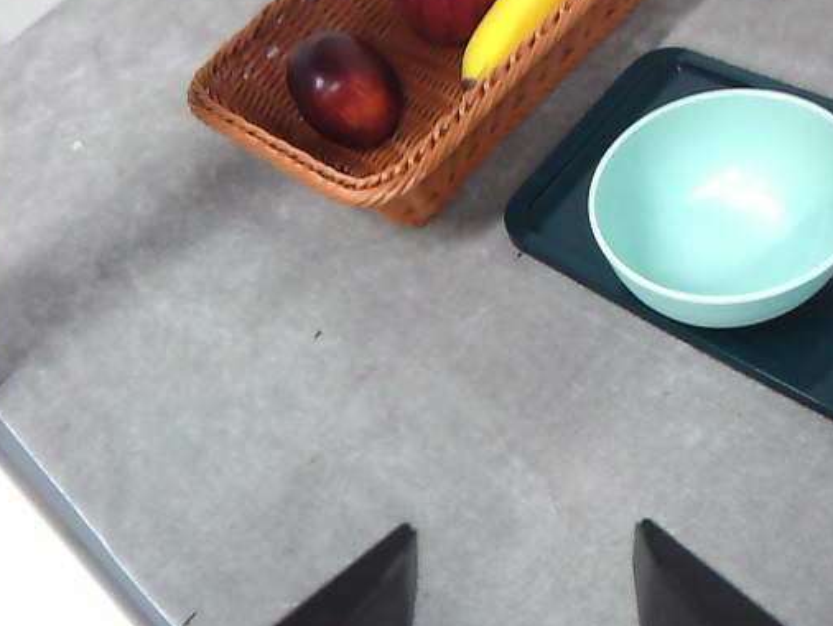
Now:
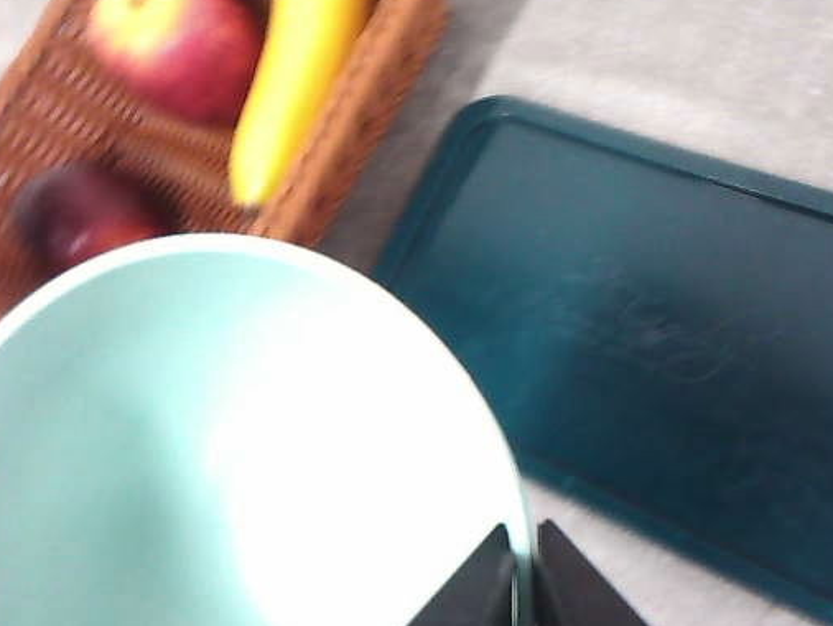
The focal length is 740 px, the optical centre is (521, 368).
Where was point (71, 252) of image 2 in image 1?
[327, 93]
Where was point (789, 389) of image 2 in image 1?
out of view
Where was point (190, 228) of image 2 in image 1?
[407, 113]
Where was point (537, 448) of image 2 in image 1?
hidden
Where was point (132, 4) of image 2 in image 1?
out of view
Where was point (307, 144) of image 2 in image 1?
[533, 31]
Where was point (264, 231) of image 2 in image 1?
[487, 85]
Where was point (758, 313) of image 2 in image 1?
out of view
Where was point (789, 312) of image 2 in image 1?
out of view
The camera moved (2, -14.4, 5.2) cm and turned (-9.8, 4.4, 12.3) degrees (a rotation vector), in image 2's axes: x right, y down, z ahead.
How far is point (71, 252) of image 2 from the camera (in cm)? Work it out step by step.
Match in image 1: (327, 93)
Lens distortion: small
With the camera's turn undone = (327, 93) rotated by (9.8, -4.4, -12.3) degrees = (172, -10)
Parallax in y = -10 - 252 = -262 px
Pixels from centre = -10 - 368 = -378 px
Depth = (focal length * move down - pixels from centre * move ahead) / parallax = (740 * (-14.4) - (-378) * 5.2) / (-262) = (-10656 - (-1965.6)) / (-262) = -8690.4 / (-262) = 33.2 cm
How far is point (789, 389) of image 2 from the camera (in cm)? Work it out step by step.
Match in image 1: out of view, so can't triangulate
Estimated depth ~ 29.1 cm
